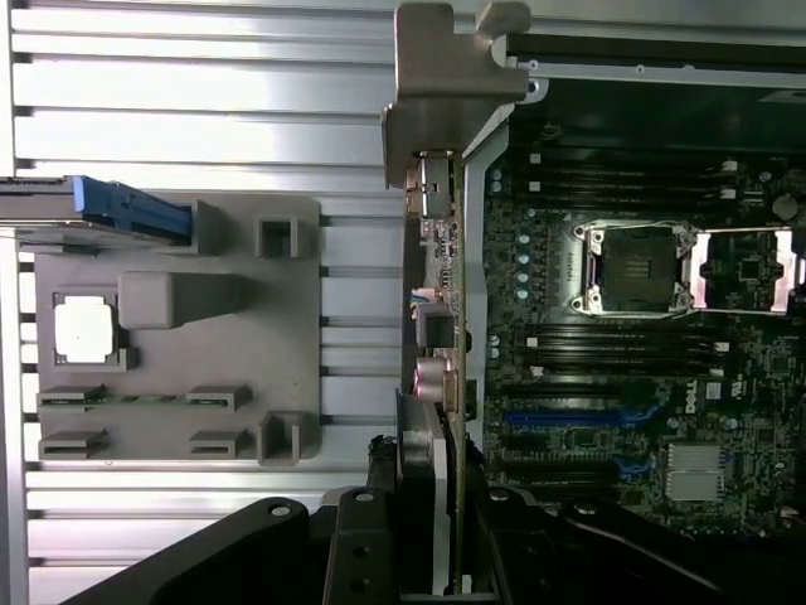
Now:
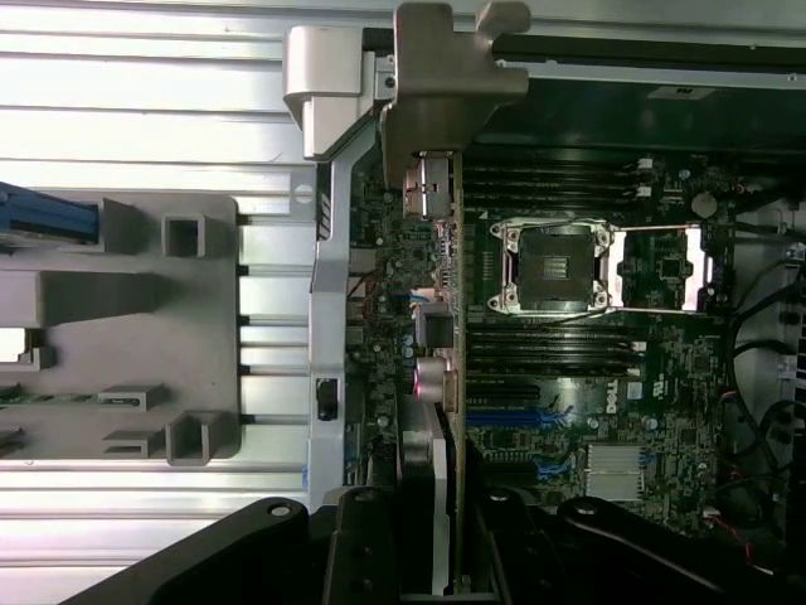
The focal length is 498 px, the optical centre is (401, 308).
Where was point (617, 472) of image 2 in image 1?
[697, 471]
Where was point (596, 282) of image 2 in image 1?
[677, 284]
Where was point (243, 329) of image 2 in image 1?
[325, 330]
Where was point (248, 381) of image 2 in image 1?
[329, 382]
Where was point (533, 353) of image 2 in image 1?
[614, 354]
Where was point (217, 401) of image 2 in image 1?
[299, 402]
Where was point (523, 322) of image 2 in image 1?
[606, 322]
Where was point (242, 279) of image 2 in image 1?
[324, 280]
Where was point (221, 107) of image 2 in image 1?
[305, 109]
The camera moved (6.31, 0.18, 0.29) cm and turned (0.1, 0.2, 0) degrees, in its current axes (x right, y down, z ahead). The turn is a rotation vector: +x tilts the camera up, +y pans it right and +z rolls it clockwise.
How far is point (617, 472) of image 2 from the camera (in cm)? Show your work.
In image 1: (697, 471)
Lens distortion: small
With the camera's turn undone = (697, 471) rotated by (-0.1, -0.2, 0) degrees = (695, 472)
Shift in x = 695 - 617 = 78 px
Pixels from centre = 695 - 401 = 294 px
Depth = (focal length * move right - pixels from centre * move ahead) / shift = (498 * 6.31 - 294 * 0.29) / 78 = (3142.38 - 85.26) / 78 = 3057.12 / 78 = 39.2 cm
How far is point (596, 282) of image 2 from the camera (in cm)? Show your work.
In image 1: (677, 284)
Lens distortion: small
With the camera's turn undone = (677, 284) rotated by (-0.1, -0.2, 0) degrees = (675, 285)
Shift in x = 675 - 596 = 79 px
Pixels from centre = 675 - 401 = 274 px
Depth = (focal length * move right - pixels from centre * move ahead) / shift = (498 * 6.31 - 274 * 0.29) / 79 = (3142.38 - 79.46) / 79 = 3062.92 / 79 = 38.8 cm
